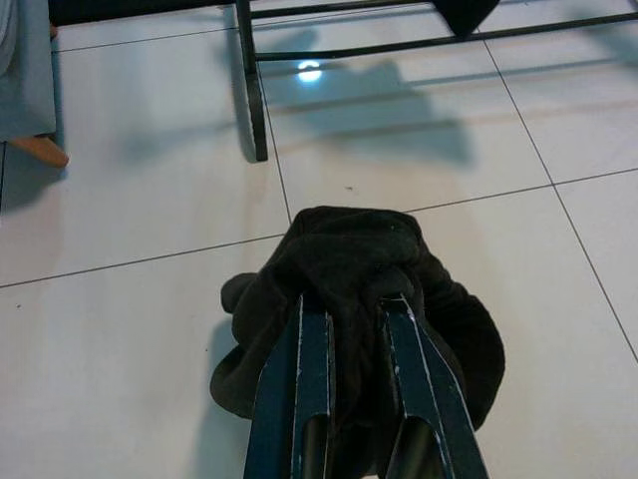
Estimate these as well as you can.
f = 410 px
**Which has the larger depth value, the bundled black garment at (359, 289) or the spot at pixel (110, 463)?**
spot at pixel (110, 463)

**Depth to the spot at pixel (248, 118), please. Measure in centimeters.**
92.5

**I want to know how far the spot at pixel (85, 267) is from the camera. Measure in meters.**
0.789

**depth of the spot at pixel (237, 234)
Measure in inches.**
32.5

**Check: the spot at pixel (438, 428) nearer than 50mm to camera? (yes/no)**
no

